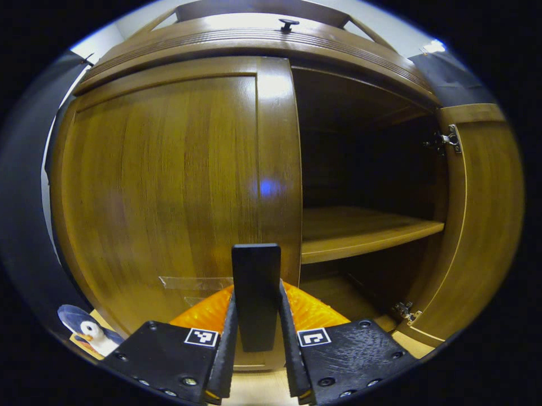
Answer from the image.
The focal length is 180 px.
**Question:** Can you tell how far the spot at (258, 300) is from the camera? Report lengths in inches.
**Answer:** 4.4 inches

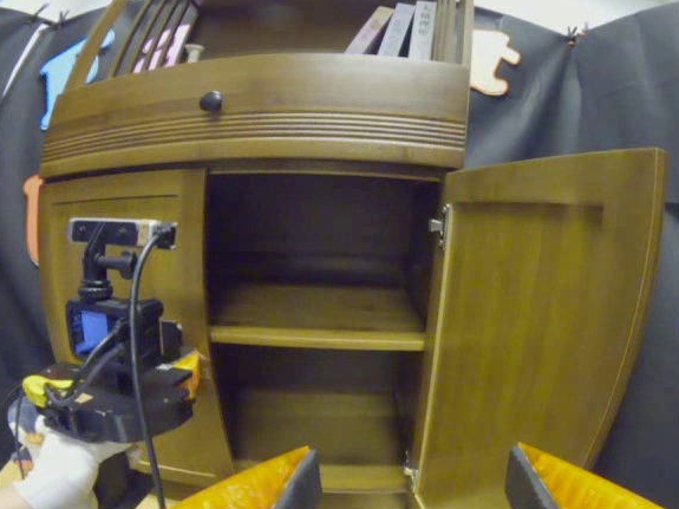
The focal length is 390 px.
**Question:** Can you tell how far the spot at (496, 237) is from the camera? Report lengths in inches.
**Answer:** 11.5 inches

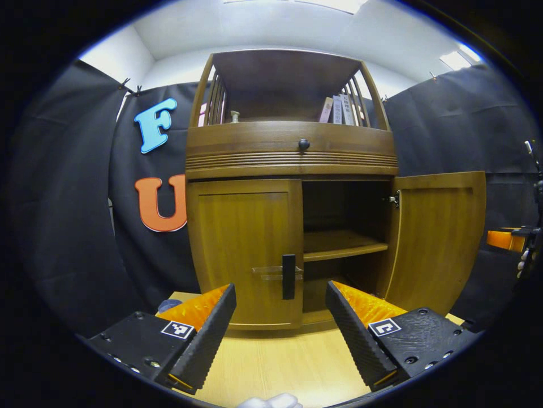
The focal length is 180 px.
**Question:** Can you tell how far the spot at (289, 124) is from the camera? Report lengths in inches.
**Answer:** 14.6 inches

